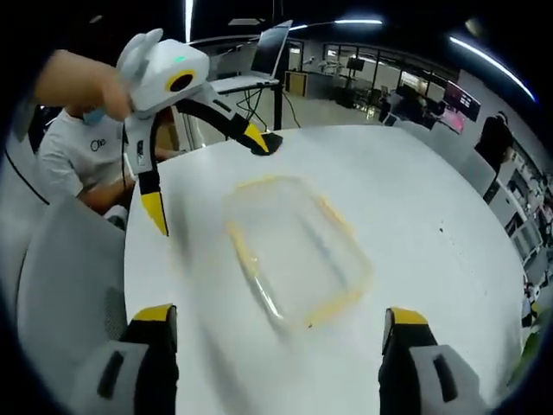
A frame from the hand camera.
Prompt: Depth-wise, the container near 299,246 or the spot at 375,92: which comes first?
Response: container near 299,246

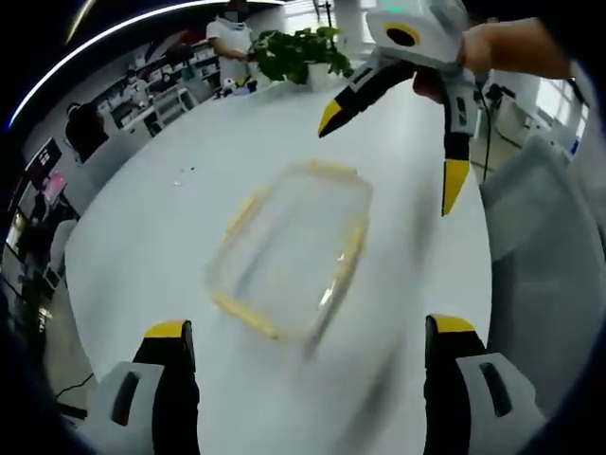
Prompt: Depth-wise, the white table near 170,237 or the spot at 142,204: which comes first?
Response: white table near 170,237

